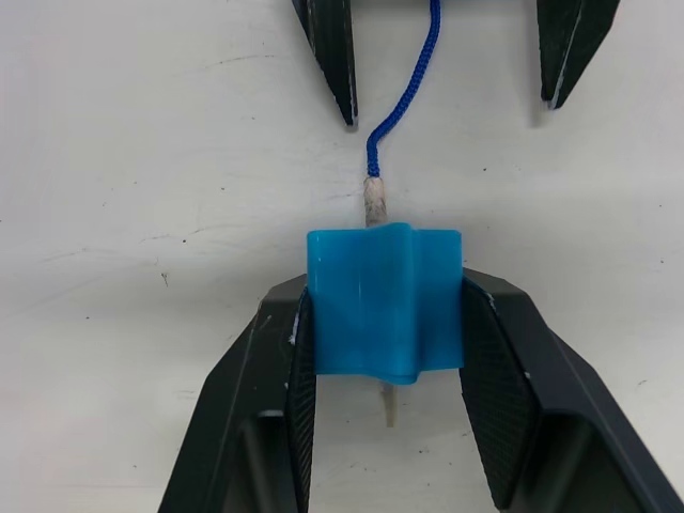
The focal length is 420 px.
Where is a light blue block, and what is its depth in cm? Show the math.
Location: (385, 300)
Edges: (384, 223), (385, 382)
Size in pixels = √((385 − 384)² + (382 − 223)²) = 159 px
True size ≈ 3.1 cm
Depth = focal length × true size / size in pixels = 420 × 3.1 / 159 = 8.2 cm
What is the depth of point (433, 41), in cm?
11.0
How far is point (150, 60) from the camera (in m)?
0.112
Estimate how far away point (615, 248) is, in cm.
11.0
